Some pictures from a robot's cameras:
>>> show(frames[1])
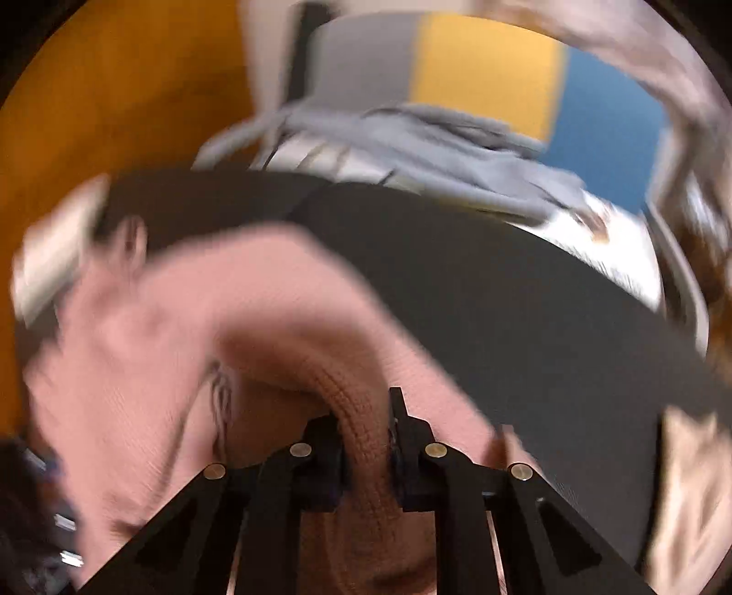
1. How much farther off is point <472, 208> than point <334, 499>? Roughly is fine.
45 cm behind.
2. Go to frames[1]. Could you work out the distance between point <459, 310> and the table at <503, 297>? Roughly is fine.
I'd say 5 cm.
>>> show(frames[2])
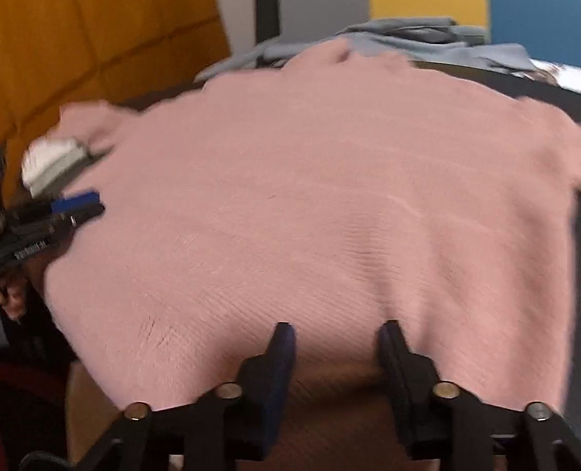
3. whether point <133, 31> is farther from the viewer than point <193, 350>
Yes.
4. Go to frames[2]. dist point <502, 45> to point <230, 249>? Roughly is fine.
About 85 cm, straight-line.
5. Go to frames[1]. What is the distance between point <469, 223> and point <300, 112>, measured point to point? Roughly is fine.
About 80 cm, straight-line.
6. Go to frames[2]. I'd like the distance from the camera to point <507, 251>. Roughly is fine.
I'd estimate 14 cm.
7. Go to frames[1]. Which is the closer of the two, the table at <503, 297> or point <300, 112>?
The table at <503, 297> is closer to the camera.
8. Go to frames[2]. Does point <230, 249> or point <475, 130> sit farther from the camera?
point <475, 130>
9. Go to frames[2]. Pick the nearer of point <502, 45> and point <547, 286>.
Point <547, 286>.
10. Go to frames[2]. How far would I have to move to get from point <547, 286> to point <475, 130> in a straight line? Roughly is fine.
roughly 17 cm
